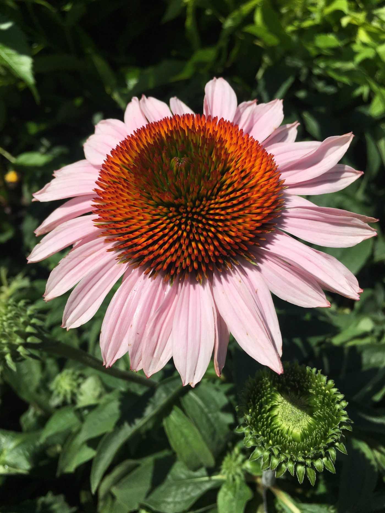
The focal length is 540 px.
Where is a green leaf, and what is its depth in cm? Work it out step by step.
Location: (131, 428)
Edges: (90, 479), (176, 379)
Size in pixels = sqrt((176 - 90)^2 + (479 - 379)^2) = 132 px
Actual size ≈ 3.6 cm
Depth = focal length * actual size / size in pixels = 540 * 3.6 / 132 = 14.7 cm
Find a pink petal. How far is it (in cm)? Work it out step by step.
Location: (244, 317)
Edges: (219, 273), (278, 372)
Size in pixels = sqrt((278 - 219)^2 + (372 - 273)^2) = 115 px
Actual size ≈ 2.5 cm
Depth = focal length * actual size / size in pixels = 540 * 2.5 / 115 = 11.7 cm
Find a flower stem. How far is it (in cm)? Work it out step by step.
Location: (94, 362)
Edges: (43, 343), (155, 386)
Size in pixels = sqrt((155 - 43)^2 + (386 - 343)^2) = 120 px
Actual size ≈ 3.1 cm
Depth = focal length * actual size / size in pixels = 540 * 3.1 / 120 = 13.9 cm
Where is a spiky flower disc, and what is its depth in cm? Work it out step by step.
Location: (188, 195)
Edges: (96, 212), (279, 178)
Size in pixels = sqrt((279 - 96)^2 + (212 - 178)^2) = 186 px
Actual size ≈ 4.3 cm
Depth = focal length * actual size / size in pixels = 540 * 4.3 / 186 = 12.5 cm
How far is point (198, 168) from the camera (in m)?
0.123
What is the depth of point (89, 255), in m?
0.127
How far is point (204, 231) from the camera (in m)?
0.121
